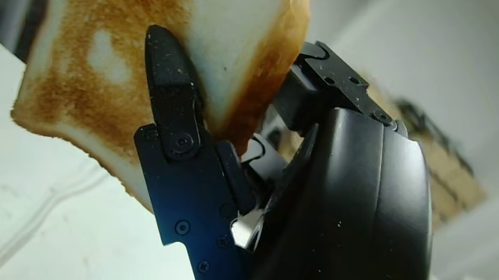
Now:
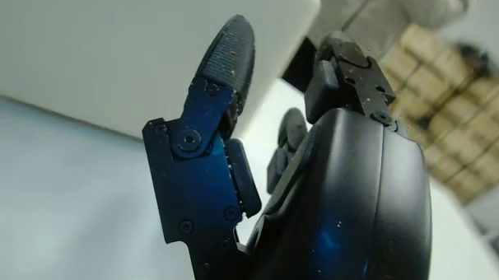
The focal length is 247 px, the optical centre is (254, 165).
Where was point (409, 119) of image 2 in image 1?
hidden
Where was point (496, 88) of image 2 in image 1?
[430, 144]
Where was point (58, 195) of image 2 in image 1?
out of view
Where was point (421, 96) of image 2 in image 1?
hidden
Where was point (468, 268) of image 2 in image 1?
out of view
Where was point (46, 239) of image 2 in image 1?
out of view
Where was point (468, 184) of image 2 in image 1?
hidden
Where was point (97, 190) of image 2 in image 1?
out of view
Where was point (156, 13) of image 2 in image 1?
out of view
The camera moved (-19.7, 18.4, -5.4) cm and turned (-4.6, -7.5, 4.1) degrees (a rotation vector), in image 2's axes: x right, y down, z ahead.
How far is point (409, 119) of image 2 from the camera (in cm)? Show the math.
Match in image 1: hidden, so can't triangulate
Depth by eye ~ 256.2 cm
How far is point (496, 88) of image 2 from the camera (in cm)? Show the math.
Match in image 1: (430, 144)
Lens distortion: too large to triangulate
Depth by eye ~ 218.9 cm
